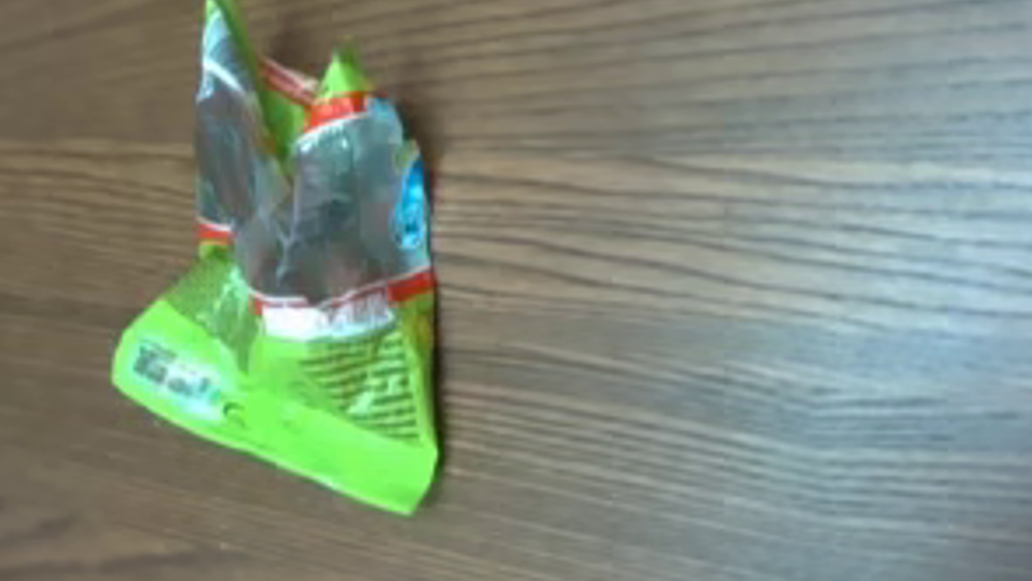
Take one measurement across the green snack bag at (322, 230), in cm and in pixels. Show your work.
Real span: about 15.2 cm
Opposite edges: (264, 456), (363, 73)
Span in the image = sqrt((363 - 264)^2 + (456 - 73)^2) = 396 px
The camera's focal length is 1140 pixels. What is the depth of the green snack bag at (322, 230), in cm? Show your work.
Distance = focal length * real span / span in the image = 1140 * 15.2 / 396 = 43.8 cm
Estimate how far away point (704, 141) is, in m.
0.40
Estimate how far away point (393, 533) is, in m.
0.42
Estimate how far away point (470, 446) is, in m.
0.42
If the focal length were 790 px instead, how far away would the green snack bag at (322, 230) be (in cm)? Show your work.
Distance = focal length * real span / span in the image = 790 * 15.2 / 396 = 30.3 cm
